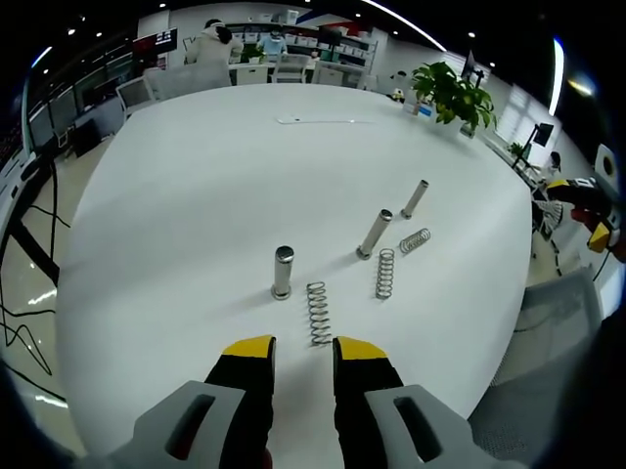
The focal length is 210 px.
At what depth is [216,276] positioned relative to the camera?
0.171 metres

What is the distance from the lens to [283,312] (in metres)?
0.161

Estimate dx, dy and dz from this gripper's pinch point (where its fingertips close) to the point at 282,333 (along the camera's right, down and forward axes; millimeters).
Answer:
(-24, 12, 35)

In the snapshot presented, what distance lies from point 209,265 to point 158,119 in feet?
1.899

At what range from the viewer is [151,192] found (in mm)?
224

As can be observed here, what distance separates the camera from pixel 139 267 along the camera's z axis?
6.25 inches

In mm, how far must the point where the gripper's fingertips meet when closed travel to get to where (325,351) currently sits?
41

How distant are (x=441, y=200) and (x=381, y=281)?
0.764ft

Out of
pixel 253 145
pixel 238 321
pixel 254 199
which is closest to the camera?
pixel 238 321

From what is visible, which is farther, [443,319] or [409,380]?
[443,319]

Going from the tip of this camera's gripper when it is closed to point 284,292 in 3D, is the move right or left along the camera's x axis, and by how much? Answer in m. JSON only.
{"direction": "left", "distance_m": 0.023}

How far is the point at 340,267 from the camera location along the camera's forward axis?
0.643ft

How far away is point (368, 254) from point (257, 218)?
12.3 cm

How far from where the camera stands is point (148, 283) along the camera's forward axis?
15.1 cm

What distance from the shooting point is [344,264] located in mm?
199

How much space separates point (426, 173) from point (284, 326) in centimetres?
40.1

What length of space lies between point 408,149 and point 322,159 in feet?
0.887

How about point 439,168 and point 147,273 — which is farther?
point 439,168

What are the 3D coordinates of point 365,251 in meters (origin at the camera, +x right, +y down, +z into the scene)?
(0.057, 0.008, 0.199)

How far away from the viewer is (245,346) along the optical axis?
0.090 metres

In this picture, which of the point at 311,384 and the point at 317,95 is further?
the point at 317,95

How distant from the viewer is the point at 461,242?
25.0 cm

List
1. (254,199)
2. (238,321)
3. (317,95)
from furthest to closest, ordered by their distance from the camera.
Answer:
(317,95) → (254,199) → (238,321)

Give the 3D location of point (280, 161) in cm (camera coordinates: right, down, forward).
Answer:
(-4.3, -12.5, 29.6)

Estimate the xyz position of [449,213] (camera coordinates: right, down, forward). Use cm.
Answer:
(23.9, -5.1, 28.9)

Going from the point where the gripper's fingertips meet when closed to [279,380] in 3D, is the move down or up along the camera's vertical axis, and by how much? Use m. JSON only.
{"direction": "down", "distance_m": 0.042}

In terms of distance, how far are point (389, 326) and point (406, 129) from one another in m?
0.654
